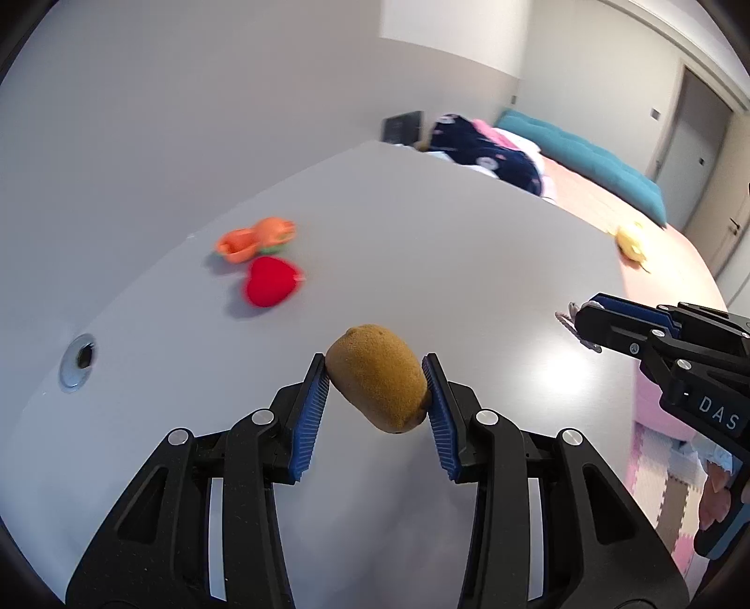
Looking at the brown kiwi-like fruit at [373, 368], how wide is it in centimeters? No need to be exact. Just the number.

3

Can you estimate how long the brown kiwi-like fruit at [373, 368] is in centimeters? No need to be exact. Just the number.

4

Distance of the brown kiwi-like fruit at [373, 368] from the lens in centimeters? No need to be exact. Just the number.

9

